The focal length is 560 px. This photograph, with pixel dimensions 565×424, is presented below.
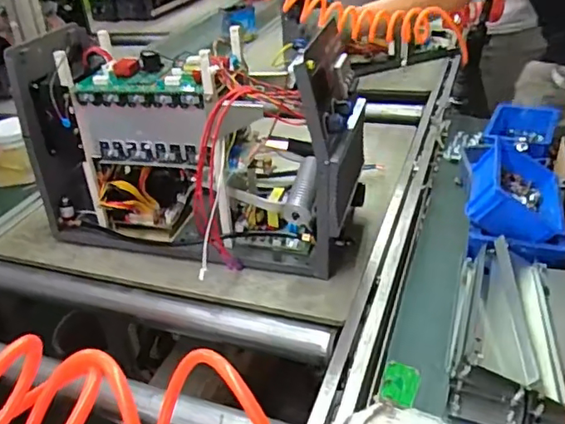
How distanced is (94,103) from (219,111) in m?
0.20

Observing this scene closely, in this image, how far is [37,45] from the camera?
792 mm

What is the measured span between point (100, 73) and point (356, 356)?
0.51m

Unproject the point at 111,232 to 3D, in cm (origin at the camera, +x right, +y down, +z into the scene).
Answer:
(-27.3, 3.3, 87.9)

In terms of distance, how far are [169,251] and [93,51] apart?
0.31 meters

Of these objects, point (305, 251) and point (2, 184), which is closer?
point (305, 251)

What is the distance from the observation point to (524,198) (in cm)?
72.6

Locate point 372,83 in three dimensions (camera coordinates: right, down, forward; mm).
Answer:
(227, -325, 1438)

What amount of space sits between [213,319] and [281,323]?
0.09m

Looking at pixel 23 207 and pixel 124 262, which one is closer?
pixel 124 262

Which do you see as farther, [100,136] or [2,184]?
[2,184]

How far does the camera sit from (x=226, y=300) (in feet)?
2.44

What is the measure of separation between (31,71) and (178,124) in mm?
235

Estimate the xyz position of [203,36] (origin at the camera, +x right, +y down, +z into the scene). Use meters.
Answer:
(-0.259, -0.572, 1.812)

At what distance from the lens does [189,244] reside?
853mm

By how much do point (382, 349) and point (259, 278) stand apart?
21.3cm

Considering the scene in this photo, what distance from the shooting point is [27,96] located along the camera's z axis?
0.78 meters

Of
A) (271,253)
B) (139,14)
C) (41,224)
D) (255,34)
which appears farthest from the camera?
(139,14)

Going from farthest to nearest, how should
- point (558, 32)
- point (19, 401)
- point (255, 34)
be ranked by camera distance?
point (255, 34), point (558, 32), point (19, 401)

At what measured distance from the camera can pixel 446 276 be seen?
71.7 cm

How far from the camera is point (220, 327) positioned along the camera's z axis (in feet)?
2.33

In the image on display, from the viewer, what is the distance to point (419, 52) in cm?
150.2

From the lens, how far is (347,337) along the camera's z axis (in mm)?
669
